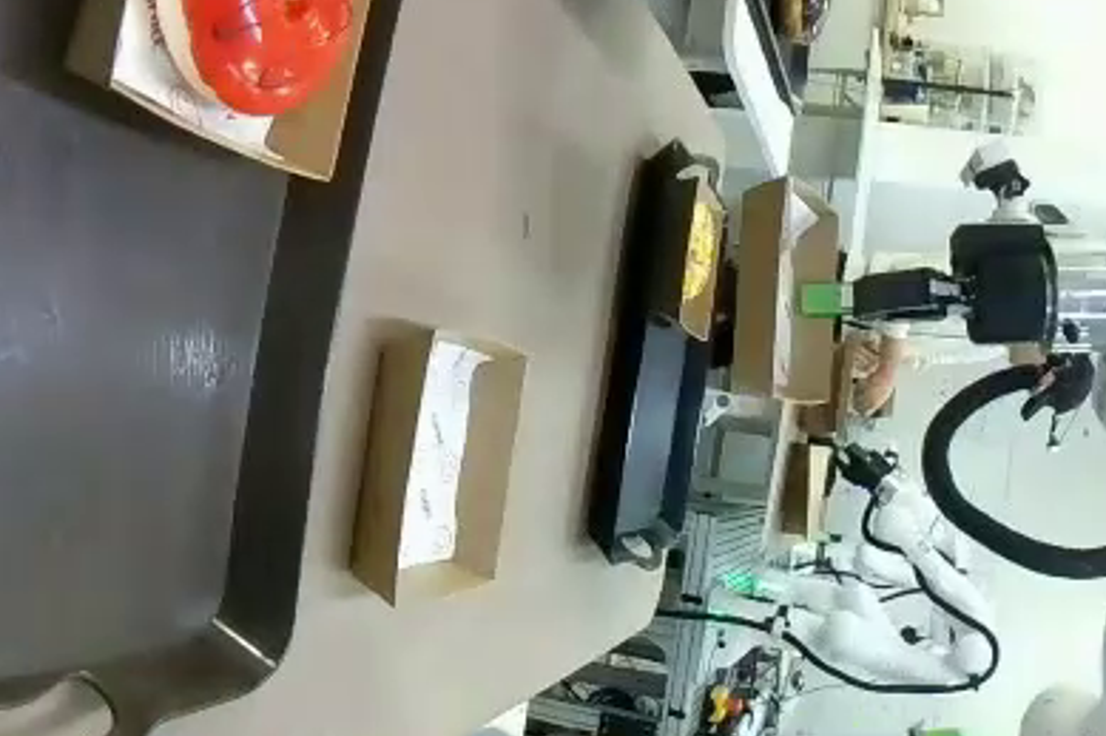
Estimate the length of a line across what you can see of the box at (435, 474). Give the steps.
Real size ≈ 15.4 cm
Edge pixels: (416, 598), (457, 334)
Size in pixels = √((457 - 416)² + (598 - 334)²) = 267 px
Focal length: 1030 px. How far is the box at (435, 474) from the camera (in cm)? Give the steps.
Depth = focal length × real size / size in pixels = 1030 × 15.4 / 267 = 59.4 cm
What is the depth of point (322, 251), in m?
0.409
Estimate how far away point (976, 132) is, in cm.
447.5
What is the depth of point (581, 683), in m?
2.722
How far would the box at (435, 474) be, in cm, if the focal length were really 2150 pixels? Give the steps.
Depth = focal length × real size / size in pixels = 2150 × 15.4 / 267 = 124.0 cm
